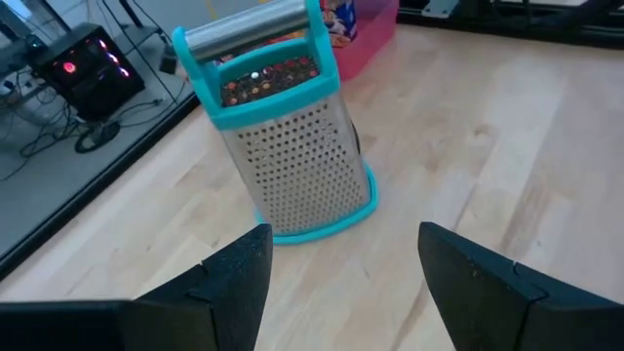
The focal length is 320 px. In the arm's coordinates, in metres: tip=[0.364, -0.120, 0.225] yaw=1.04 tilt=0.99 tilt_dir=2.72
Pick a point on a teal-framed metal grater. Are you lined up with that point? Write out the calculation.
Teal-framed metal grater: at (284, 132)
Spot straight below the gripper: (369, 345)
Gap right in the image ≈ -0.050 m
Gap up in the image ≈ 0.137 m
Image right, in the arm's axes = (cos(yaw), sin(yaw)) = (cos(1.04), sin(1.04)) = (0.506, 0.862)
Image up, in the arm's axes = (-sin(yaw), cos(yaw)) = (-0.862, 0.506)
Move = gap right × image right + gap up × image up = -0.050 × (0.506, 0.862) + 0.137 × (-0.862, 0.506) = (-0.143, 0.026) m
Goal = tip + move = (0.364, -0.120) + (-0.143, 0.026) = (0.221, -0.094) m
Length of the move = √((-0.143)² + 0.026²) = 0.145 m
Lined up (within 0.02 m)? 0.145 ≥ 0.02, so no
